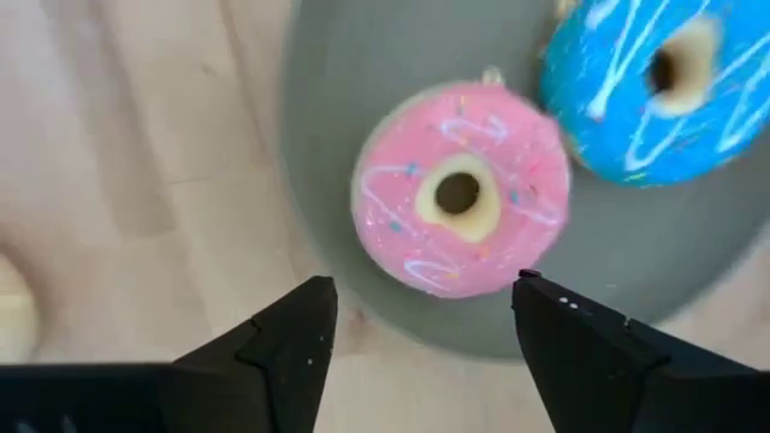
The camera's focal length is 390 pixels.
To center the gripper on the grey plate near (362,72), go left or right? left
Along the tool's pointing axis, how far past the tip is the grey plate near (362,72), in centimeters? 6.5
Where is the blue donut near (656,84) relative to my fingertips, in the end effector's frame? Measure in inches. 3.1 right / 2.1 up / 1.6 forward
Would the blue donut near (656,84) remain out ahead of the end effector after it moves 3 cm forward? yes
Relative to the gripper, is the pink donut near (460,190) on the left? no
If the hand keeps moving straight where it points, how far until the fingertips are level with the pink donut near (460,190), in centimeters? 3.7
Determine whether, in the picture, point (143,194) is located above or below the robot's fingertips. above
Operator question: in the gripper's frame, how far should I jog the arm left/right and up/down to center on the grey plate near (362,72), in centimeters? 2.0 left / 5.6 up
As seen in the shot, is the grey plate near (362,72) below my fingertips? no
